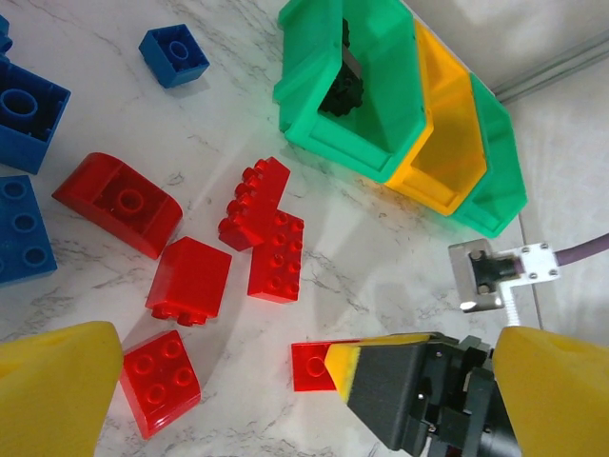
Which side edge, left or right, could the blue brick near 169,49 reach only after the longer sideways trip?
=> right
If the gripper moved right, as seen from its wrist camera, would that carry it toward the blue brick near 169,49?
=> no
